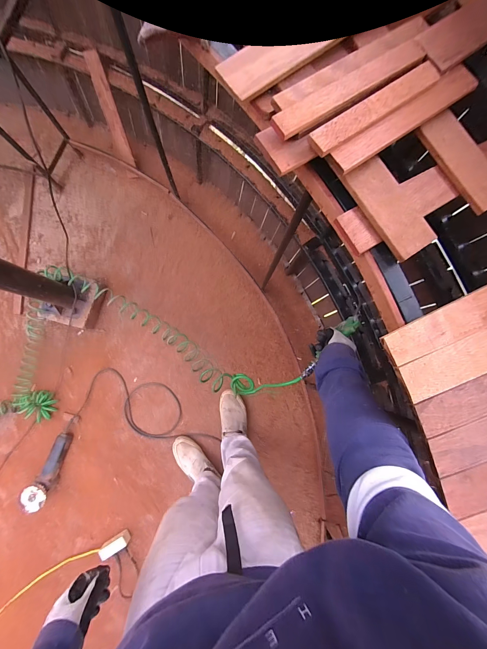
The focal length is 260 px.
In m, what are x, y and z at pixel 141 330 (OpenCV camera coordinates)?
(-0.448, 0.029, 1.167)

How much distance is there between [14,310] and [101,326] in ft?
1.269

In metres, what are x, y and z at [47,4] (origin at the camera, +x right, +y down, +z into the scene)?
(-0.637, -1.039, 0.861)

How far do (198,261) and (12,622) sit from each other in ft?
5.302

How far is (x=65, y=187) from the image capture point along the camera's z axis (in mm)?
1228

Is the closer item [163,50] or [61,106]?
[163,50]

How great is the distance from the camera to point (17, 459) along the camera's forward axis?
3.607 feet

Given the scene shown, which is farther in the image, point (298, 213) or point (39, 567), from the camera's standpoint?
point (39, 567)

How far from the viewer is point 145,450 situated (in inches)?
44.46

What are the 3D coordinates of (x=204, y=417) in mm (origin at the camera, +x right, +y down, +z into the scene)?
(-168, 406, 1152)

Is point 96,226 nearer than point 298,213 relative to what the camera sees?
No

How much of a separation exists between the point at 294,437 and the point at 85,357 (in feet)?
3.186

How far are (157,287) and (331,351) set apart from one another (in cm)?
90.4

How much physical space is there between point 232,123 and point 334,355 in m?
0.969

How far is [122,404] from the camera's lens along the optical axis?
3.750 ft

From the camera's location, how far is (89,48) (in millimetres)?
965

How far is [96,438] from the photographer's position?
112.3 centimetres

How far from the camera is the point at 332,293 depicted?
1.021 meters

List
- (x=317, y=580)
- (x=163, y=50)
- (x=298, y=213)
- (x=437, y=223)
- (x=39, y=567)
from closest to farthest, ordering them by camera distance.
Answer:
(x=317, y=580) < (x=298, y=213) < (x=437, y=223) < (x=163, y=50) < (x=39, y=567)

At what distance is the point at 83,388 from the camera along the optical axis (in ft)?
3.741

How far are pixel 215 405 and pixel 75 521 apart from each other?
0.727 metres

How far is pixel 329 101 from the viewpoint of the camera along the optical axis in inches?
13.84

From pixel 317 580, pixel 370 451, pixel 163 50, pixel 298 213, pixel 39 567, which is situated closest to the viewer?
pixel 317 580
